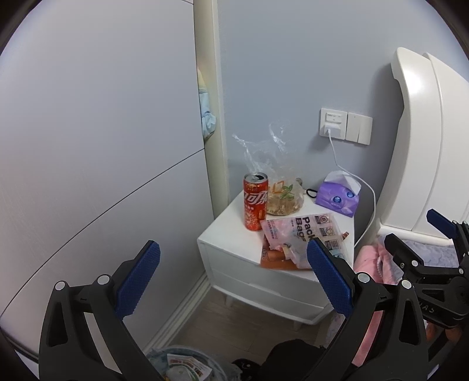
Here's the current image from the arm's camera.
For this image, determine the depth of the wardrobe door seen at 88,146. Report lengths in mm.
Approximately 267mm.
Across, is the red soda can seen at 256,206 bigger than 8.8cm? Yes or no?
no
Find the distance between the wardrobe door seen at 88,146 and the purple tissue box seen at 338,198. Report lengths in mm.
I get 642mm.
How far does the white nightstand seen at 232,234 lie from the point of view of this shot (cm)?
45.4cm, roughly.
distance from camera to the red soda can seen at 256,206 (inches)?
Depth: 16.4in.
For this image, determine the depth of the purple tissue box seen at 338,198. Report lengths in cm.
It's roughly 46.7cm from the lens.
